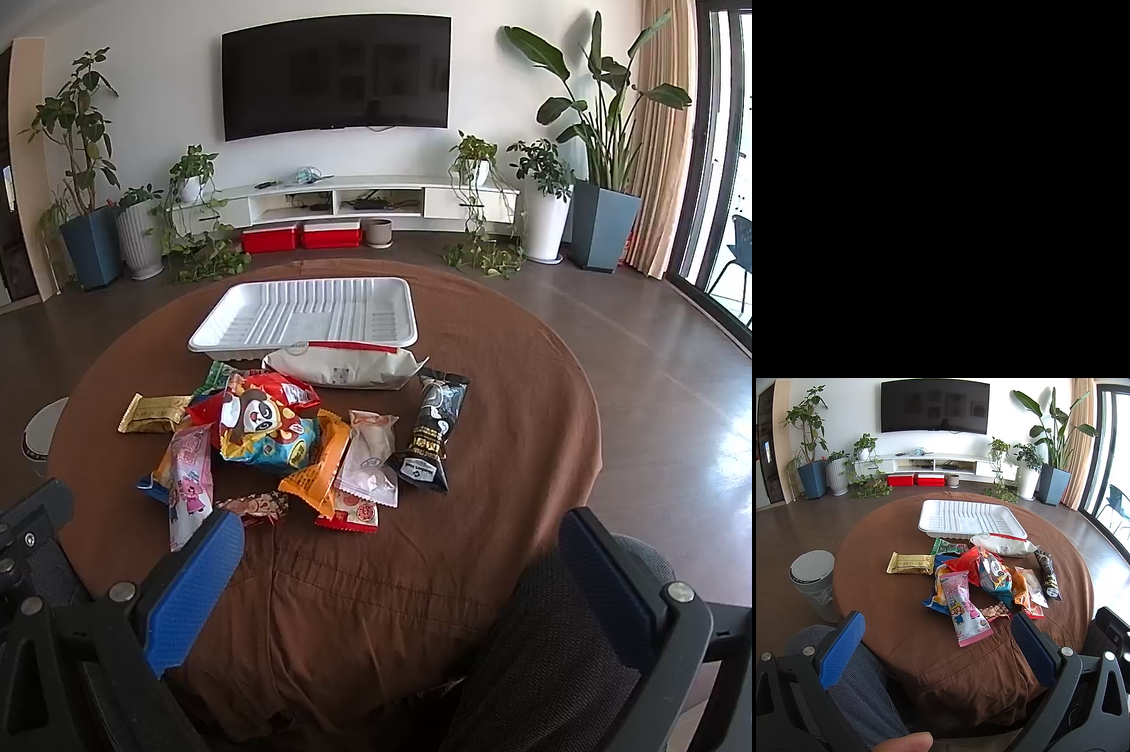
How far does the camera sit from the empty white ribbed tray seen at x=209, y=335 in cm? Answer: Roughly 45 cm from the viewpoint.
Compute the depth of the white pouch seen at x=347, y=367 in camera coordinates. (Unit: cm) Answer: 38 cm from the camera.
Depth estimate for the gold bar seen at x=151, y=414, please. (Unit: cm) Answer: That's 34 cm.
Is it more than 30 cm from the camera to the pink cartoon packet seen at x=188, y=474? Answer: no
How far is the pink cartoon packet seen at x=188, y=474 to the point at x=118, y=406 in cm? Answer: Roughly 27 cm in a straight line.
Give me the depth of the panda bag seen at x=265, y=426. (Unit: cm) Answer: About 22 cm.
